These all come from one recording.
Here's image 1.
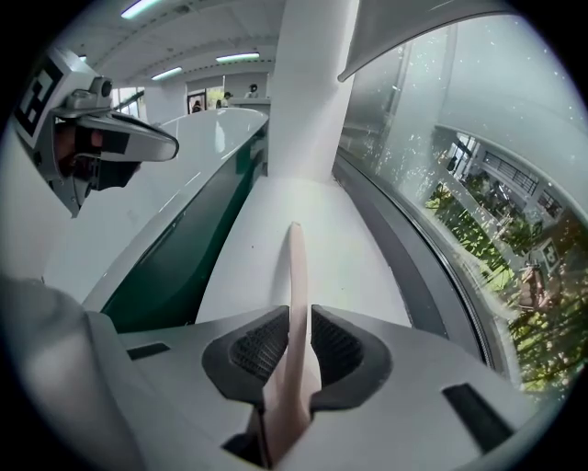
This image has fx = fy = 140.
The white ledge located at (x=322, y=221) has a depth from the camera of 275 millimeters.
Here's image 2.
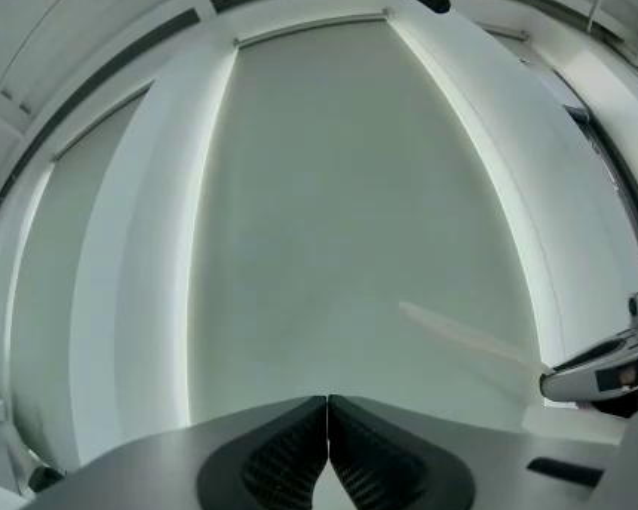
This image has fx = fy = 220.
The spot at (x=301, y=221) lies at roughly 536 millimeters from the camera.
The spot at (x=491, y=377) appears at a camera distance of 335 millimeters.
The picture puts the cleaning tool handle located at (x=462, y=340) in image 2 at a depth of 376 millimeters.
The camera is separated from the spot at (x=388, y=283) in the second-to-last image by 179 millimeters.
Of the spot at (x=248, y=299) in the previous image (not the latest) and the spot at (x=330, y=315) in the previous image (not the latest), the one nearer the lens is the spot at (x=330, y=315) in the previous image (not the latest).
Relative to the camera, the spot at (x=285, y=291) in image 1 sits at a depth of 167 millimeters.
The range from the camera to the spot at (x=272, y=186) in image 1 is 371 millimeters.
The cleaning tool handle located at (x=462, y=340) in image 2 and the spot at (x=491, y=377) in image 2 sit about 103 millimeters from each other.
